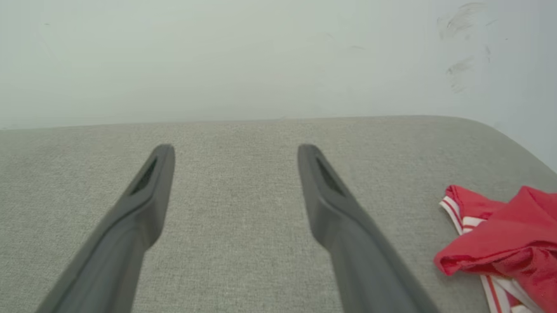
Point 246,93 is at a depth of 67.7 cm.
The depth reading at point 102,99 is 68.0 cm.
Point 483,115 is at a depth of 70.9 cm.
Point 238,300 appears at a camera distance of 24.7 cm.
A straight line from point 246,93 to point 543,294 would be 56.3 cm long.
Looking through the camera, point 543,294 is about 22.5 cm away.
